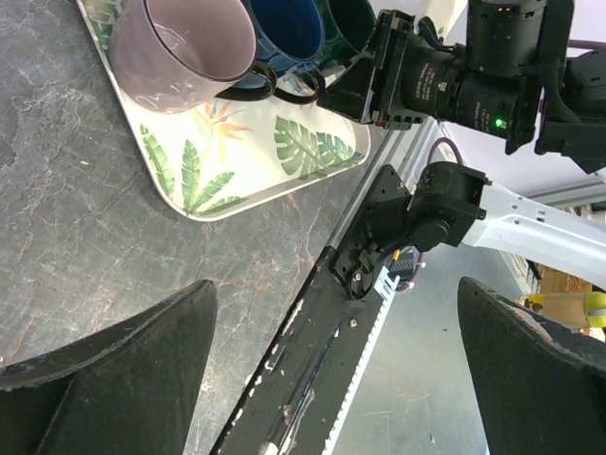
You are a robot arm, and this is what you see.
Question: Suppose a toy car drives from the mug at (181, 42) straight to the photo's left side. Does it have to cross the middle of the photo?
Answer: no

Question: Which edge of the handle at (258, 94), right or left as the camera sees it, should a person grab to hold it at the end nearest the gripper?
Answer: right

